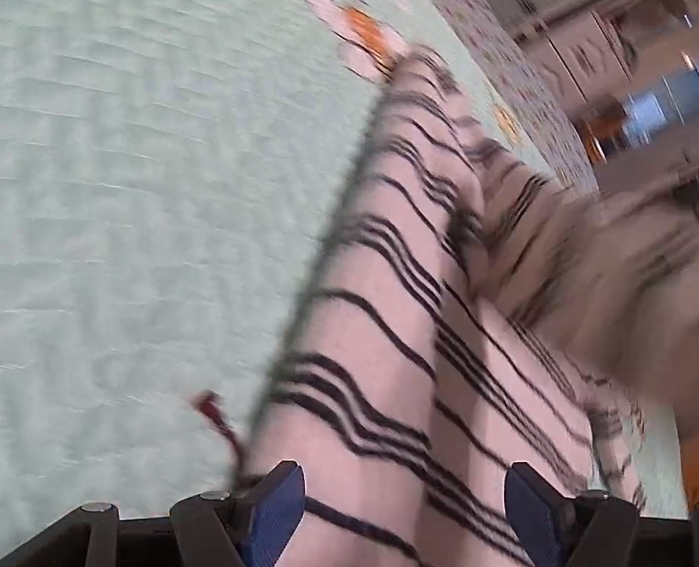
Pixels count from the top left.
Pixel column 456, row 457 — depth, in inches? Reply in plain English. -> Relative to the camera, pixel column 456, row 457 sits at a depth of 9.9 inches.
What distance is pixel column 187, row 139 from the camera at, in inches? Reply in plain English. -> In camera coordinates, pixel column 187, row 139 has a depth of 8.6 inches.
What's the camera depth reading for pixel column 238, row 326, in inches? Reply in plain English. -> Pixel column 238, row 326 has a depth from the camera of 7.7 inches.
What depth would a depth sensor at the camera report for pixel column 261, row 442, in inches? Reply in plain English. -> In this image, the depth of pixel column 261, row 442 is roughly 6.7 inches.
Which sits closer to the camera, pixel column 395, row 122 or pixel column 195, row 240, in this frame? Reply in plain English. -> Looking at pixel column 395, row 122 and pixel column 195, row 240, the camera sits closer to pixel column 195, row 240.
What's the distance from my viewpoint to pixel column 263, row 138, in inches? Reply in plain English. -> Along the camera's viewing axis, pixel column 263, row 138 is 10.3 inches out.
